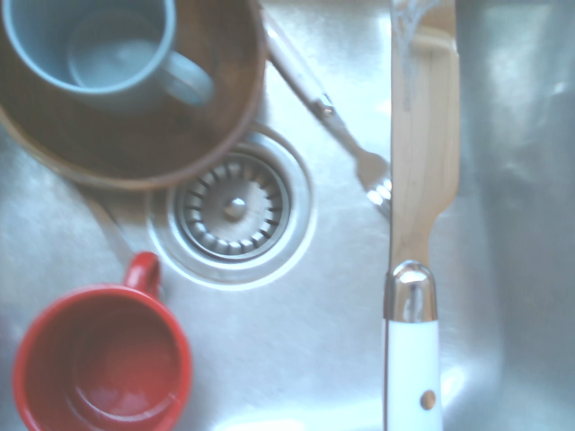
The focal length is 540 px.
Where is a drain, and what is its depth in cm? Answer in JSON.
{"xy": [234, 209], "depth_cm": 40.4}
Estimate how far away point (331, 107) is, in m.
0.390
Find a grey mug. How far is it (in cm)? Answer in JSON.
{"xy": [85, 46], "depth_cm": 36.6}
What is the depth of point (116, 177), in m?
0.336
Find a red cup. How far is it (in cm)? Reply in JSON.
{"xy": [100, 364], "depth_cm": 36.0}
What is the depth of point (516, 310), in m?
0.350
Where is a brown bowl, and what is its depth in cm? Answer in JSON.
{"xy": [136, 135], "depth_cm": 37.6}
